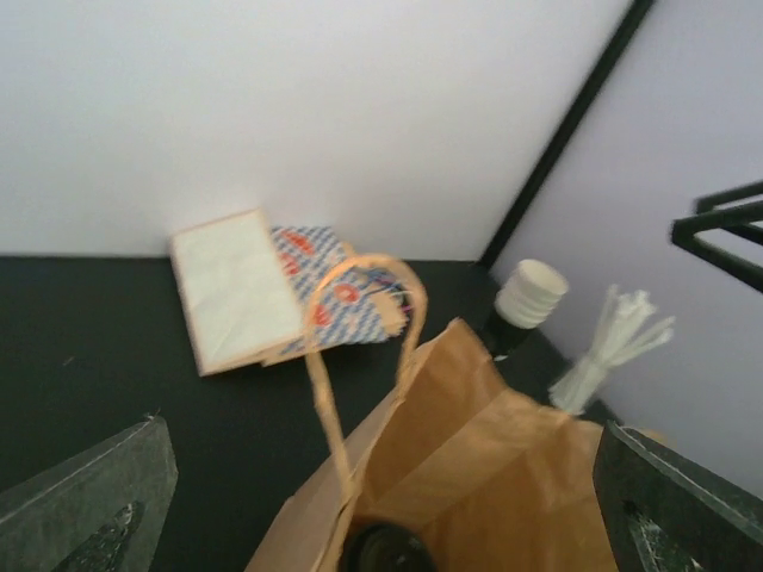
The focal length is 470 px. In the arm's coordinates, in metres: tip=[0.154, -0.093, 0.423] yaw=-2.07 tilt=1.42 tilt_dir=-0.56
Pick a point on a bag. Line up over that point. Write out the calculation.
Bag: pixel (459, 461)
Where the gripper would land: below the image
Offset right in the image: about 0.146 m
Offset up in the image: about 0.174 m
Image right, in the arm's axes = (cos(yaw), sin(yaw)) = (cos(-2.07), sin(-2.07)) = (-0.479, -0.878)
Image up, in the arm's axes = (-sin(yaw), cos(yaw)) = (0.878, -0.479)
Move = offset right * image right + offset up * image up = 0.146 * (-0.479, -0.878) + 0.174 * (0.878, -0.479) = (0.083, -0.212) m
Goal = tip + move = (0.154, -0.093) + (0.083, -0.212) = (0.237, -0.305) m
Distance to move = sqrt(0.083^2 + (-0.212)^2) = 0.228 m
Lined up before the move (within 0.02 m)? 0.228 >= 0.02, so no
